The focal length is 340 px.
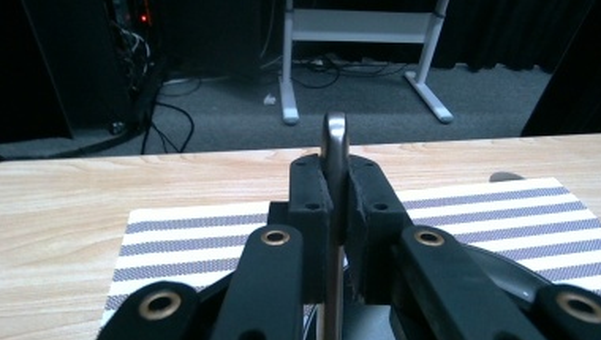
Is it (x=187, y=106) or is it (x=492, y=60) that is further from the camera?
(x=492, y=60)

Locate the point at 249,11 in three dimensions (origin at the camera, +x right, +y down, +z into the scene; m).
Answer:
(-0.203, -0.623, 1.335)

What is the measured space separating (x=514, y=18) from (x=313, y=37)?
1.207 m

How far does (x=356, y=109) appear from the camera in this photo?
64.78 inches

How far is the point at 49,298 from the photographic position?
0.806 ft

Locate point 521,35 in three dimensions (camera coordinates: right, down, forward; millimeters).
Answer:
(1305, -796, 2011)

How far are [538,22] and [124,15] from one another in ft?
7.192

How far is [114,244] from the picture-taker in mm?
283

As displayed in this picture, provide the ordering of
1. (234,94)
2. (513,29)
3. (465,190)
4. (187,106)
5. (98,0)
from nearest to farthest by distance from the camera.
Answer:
(465,190), (98,0), (187,106), (234,94), (513,29)

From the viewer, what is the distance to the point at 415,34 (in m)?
1.681

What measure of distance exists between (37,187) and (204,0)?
1.339 m

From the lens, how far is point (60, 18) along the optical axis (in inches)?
41.06

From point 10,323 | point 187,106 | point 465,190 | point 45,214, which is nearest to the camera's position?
point 10,323

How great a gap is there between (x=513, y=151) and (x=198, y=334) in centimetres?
45.6

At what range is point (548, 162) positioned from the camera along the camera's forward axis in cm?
40.5

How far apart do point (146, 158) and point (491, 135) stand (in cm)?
158.7

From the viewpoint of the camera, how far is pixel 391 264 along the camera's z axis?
7.8cm

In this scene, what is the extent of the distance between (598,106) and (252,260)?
1.477 m

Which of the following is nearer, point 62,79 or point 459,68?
point 62,79

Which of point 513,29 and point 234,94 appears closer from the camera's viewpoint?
point 234,94

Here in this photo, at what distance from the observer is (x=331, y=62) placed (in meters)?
1.991

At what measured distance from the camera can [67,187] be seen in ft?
1.072

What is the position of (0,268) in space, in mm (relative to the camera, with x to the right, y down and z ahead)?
(-231, 76, 261)
